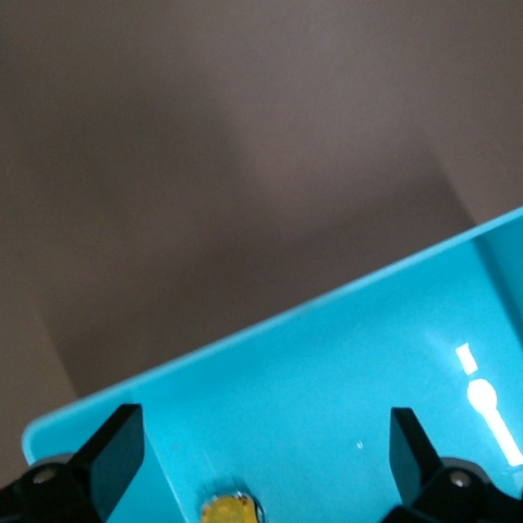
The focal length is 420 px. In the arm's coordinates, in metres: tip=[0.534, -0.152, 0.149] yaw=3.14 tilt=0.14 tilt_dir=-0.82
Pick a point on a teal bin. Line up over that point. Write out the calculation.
Teal bin: pixel (275, 413)
Going straight down, the gripper lands at: (302, 338)
Error right in the picture: about -0.022 m
Error up in the picture: about -0.058 m
Picture right, in the arm's axes = (cos(yaw), sin(yaw)) = (cos(3.14), sin(3.14)) = (-1.000, 0.002)
Picture up, in the arm's axes = (-sin(yaw), cos(yaw)) = (-0.002, -1.000)
Move = error right * picture right + error up * picture up = -0.022 * (-1.000, 0.002) + (-0.058) * (-0.002, -1.000) = (0.022, 0.058) m
Goal = tip + move = (0.534, -0.152) + (0.022, 0.058) = (0.556, -0.094) m
Distance to move = sqrt(0.022^2 + 0.058^2) = 0.062 m
Lined up before moving (within 0.02 m)? 0.062 >= 0.02, so no
